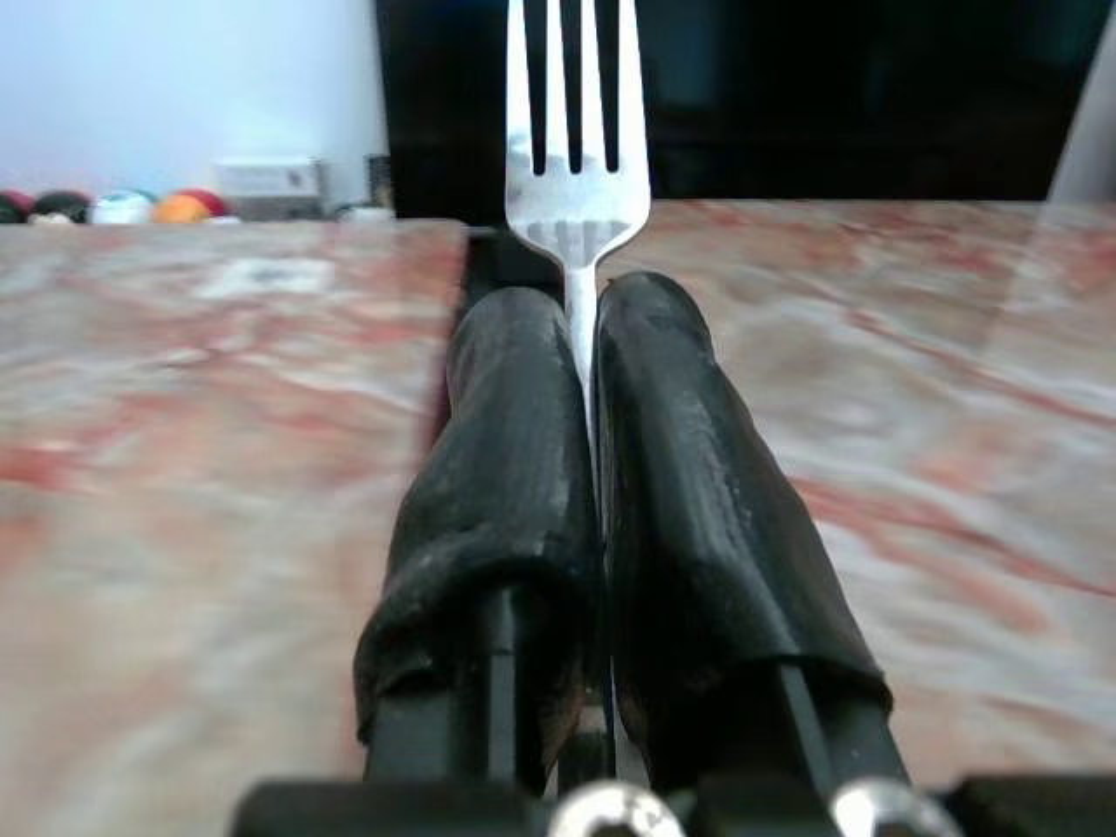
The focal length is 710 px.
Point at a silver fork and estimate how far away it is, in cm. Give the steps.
Location: (576, 217)
Opposite edges: (508, 219), (646, 219)
Size in pixels = 646 - 508 = 138 px
True size: about 2.2 cm
Distance = focal length * true size / size in pixels = 710 * 2.2 / 138 = 11.3 cm
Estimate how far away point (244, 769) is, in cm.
20.7
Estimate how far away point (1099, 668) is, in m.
0.231
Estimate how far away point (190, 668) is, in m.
0.239
